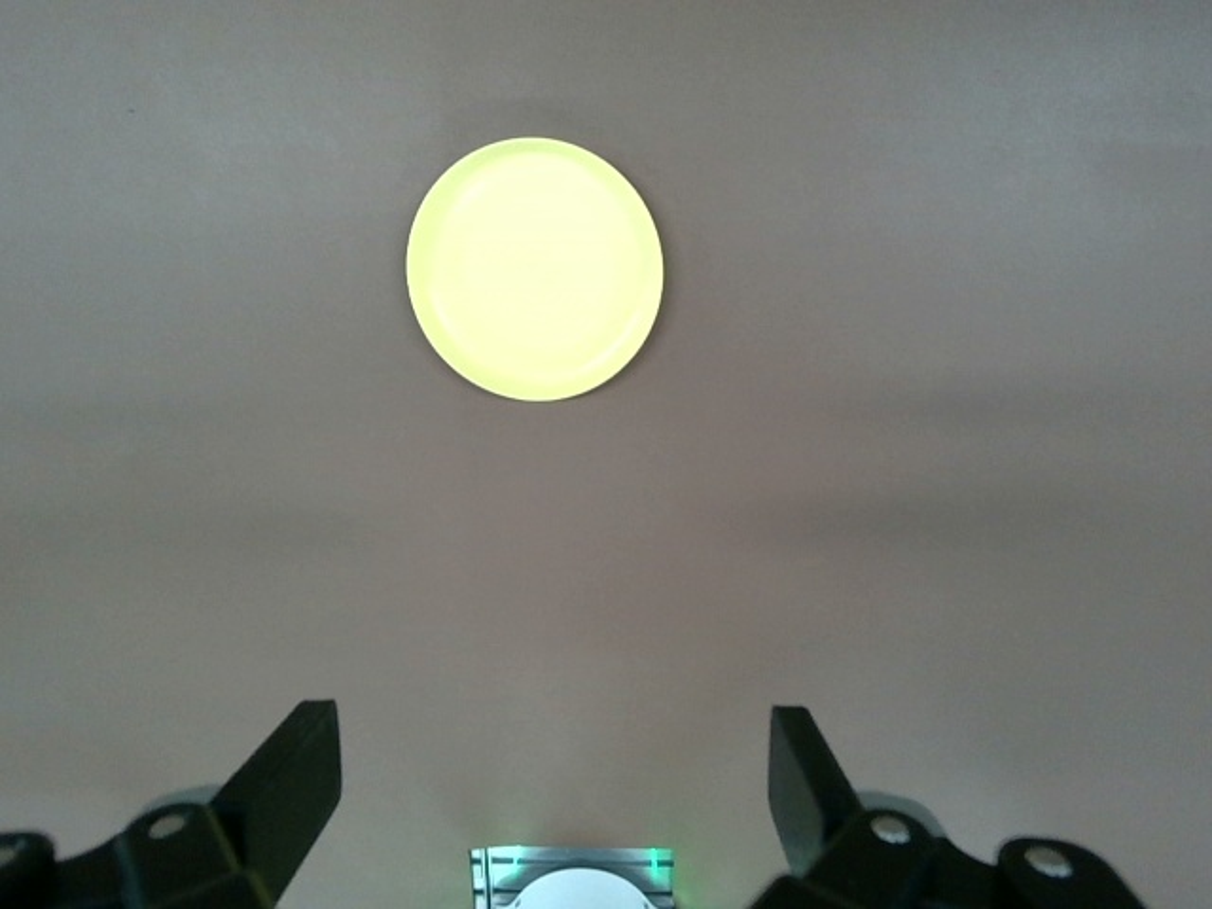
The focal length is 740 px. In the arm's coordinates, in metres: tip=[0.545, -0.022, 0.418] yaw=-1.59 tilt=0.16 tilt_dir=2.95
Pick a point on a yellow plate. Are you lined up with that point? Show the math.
Yellow plate: at (536, 273)
Going straight down, the gripper lands at: (605, 390)
Offset right in the picture ~ -0.049 m
Offset up in the picture ~ 0.088 m
Picture right, in the arm's axes = (cos(yaw), sin(yaw)) = (cos(-1.59), sin(-1.59)) = (-0.019, -1.000)
Picture up, in the arm's axes = (-sin(yaw), cos(yaw)) = (1.000, -0.019)
Move = offset right * picture right + offset up * picture up = -0.049 * (-0.019, -1.000) + 0.088 * (1.000, -0.019) = (0.089, 0.047) m
Target = tip + move = (0.545, -0.022) + (0.089, 0.047) = (0.634, 0.025) m
Distance to move = sqrt(0.089**2 + 0.047**2) = 0.101 m
Lined up (within 0.02 m)? 0.101 >= 0.02, so no
